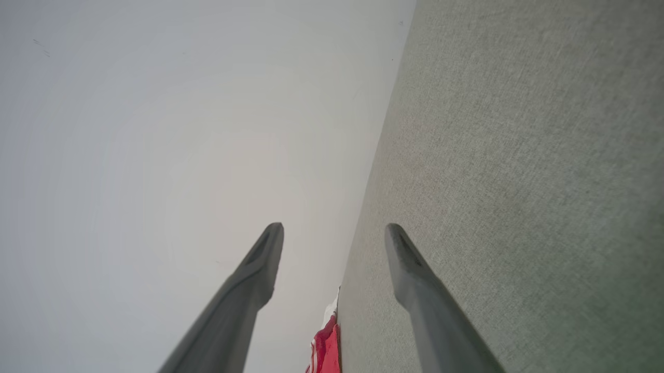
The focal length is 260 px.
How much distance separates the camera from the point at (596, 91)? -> The depth is 10.0 centimetres.
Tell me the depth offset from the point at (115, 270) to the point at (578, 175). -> Looks like -62.5 centimetres.
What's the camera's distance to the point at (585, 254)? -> Somewhere near 10.1 centimetres.
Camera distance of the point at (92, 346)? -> It's 87.6 centimetres away.
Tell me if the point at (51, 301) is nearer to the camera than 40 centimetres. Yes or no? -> No.
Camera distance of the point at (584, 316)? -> Looks like 9.9 centimetres.
